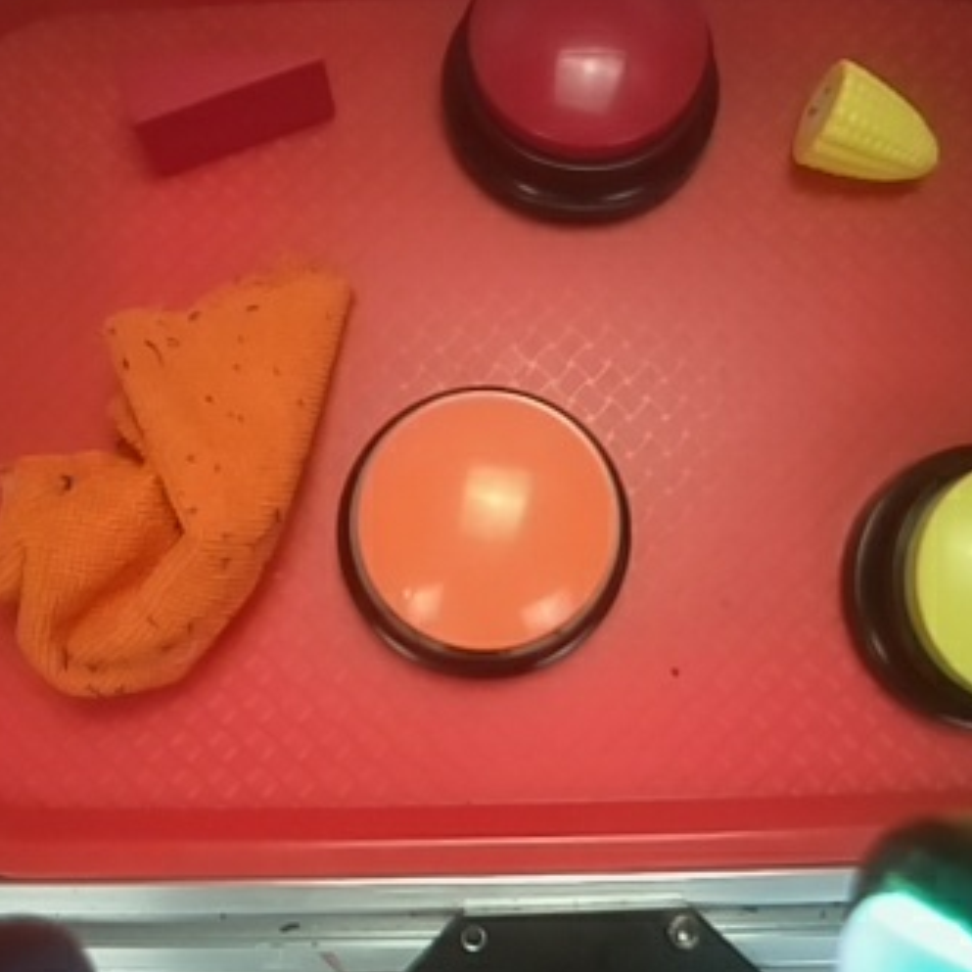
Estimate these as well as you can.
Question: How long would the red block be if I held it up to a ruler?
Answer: 5.9 cm

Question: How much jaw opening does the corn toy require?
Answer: 3.1 cm

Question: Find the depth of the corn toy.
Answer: 28.8 cm

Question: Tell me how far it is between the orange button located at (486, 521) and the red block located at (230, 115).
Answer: 15.5 cm

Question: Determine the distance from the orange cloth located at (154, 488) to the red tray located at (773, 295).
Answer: 20.2 cm

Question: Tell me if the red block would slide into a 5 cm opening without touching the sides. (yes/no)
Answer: Yes

